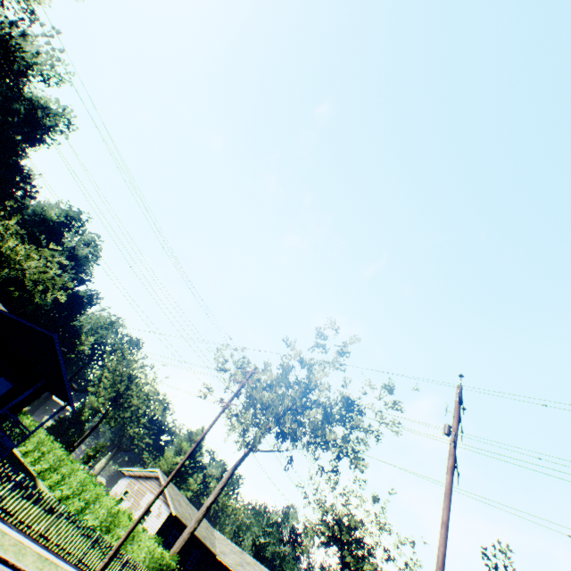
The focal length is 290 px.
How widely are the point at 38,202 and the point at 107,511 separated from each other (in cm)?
8080

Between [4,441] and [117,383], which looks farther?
[117,383]

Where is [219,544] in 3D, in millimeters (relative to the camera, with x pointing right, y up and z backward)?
(-8498, -33589, -37000)

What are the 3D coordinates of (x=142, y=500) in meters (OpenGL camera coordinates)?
(-16.36, -24.52, -32.62)

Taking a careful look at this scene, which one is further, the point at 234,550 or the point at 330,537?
the point at 330,537

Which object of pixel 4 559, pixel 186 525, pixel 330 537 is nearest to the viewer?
pixel 4 559

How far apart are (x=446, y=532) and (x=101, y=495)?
24035 millimetres

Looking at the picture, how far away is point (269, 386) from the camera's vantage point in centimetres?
2834

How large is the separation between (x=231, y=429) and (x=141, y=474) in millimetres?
22630

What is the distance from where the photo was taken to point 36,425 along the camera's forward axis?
31.3 meters

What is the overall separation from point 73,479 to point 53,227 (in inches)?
2519

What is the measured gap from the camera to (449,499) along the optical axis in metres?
8.61

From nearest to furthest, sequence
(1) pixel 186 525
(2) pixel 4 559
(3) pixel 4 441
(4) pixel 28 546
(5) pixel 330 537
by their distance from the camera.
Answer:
(2) pixel 4 559, (4) pixel 28 546, (3) pixel 4 441, (1) pixel 186 525, (5) pixel 330 537

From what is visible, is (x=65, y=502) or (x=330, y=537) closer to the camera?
(x=65, y=502)

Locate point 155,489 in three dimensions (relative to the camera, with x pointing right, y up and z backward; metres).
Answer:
(-15.12, -23.74, -33.25)

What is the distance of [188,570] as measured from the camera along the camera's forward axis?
1267 inches

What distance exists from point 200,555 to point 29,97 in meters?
76.9

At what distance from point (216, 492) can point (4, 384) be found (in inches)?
732

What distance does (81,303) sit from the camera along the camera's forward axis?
65.2 meters

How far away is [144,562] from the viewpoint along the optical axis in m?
16.8

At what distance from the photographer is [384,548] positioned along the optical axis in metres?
39.5

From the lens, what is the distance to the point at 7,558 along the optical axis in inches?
335

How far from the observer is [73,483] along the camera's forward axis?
2291 centimetres
